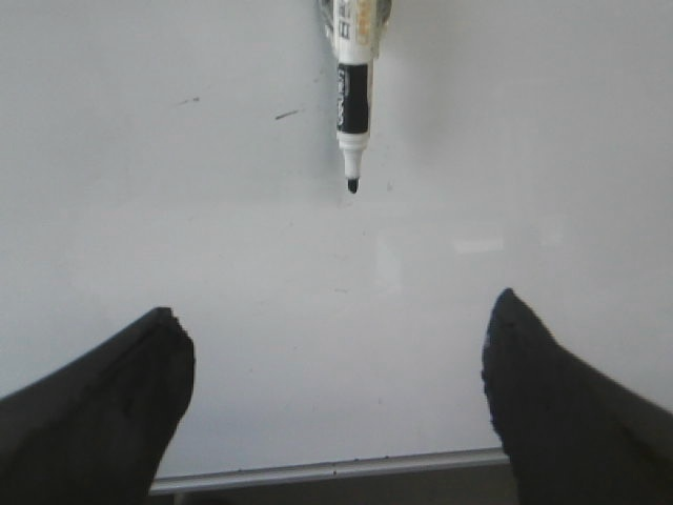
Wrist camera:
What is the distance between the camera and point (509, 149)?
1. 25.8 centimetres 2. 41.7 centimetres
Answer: 1
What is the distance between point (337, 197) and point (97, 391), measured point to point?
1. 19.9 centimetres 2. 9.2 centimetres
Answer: 1
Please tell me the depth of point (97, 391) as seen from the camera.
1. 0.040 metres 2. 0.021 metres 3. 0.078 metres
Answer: 3
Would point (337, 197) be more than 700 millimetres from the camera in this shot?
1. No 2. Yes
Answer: 1
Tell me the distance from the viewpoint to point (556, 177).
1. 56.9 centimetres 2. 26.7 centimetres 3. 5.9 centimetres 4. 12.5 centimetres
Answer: 2
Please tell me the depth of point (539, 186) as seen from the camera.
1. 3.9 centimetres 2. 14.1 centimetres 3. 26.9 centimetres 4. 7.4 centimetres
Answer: 3
